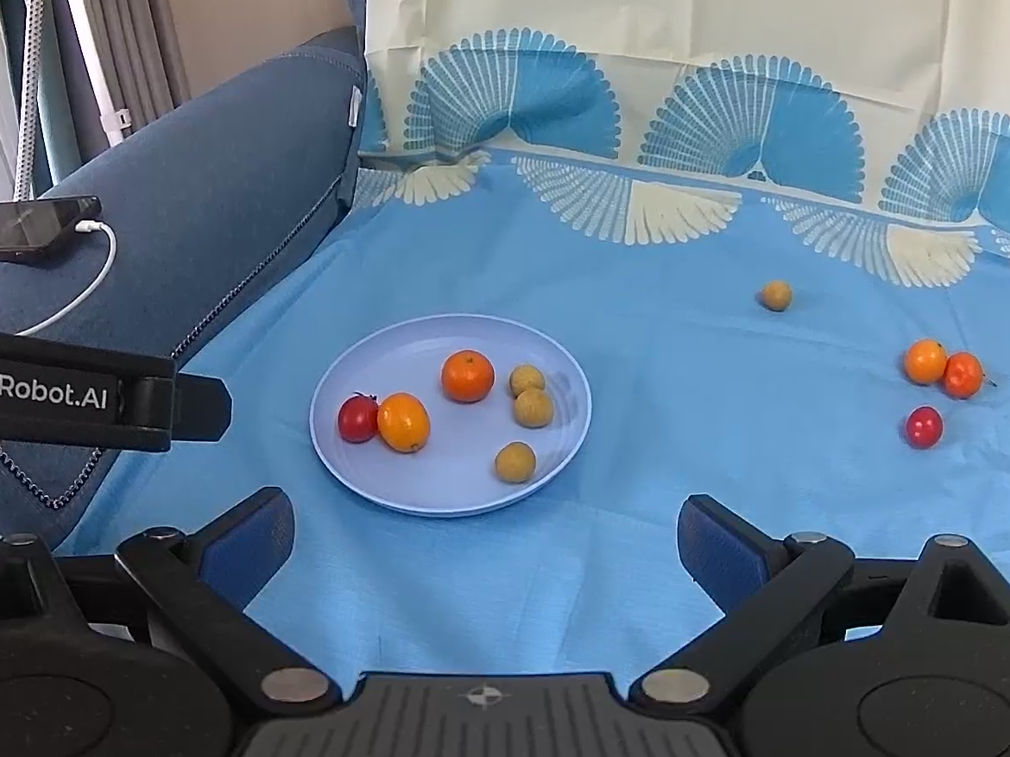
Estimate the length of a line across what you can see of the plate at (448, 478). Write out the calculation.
Physical span: about 19.3 cm
Edge pixels: (310, 415), (590, 415)
Span in the image = 590 - 310 = 280 px
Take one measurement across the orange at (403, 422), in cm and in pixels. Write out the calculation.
Physical span: about 4.0 cm
Edge pixels: (403, 393), (403, 452)
Span in the image = 452 - 393 = 59 px
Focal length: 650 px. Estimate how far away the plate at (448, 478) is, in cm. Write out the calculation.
Distance = focal length * physical span / span in the image = 650 * 19.3 / 280 = 44.8 cm
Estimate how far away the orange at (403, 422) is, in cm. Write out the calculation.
Distance = focal length * physical span / span in the image = 650 * 4.0 / 59 = 44.1 cm
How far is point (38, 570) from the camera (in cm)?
7.1
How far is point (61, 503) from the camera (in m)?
0.348
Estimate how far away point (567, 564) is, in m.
0.361
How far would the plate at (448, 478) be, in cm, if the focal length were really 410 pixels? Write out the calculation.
Distance = focal length * physical span / span in the image = 410 * 19.3 / 280 = 28.3 cm
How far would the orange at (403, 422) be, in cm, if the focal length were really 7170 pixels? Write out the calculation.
Distance = focal length * physical span / span in the image = 7170 * 4.0 / 59 = 486.1 cm
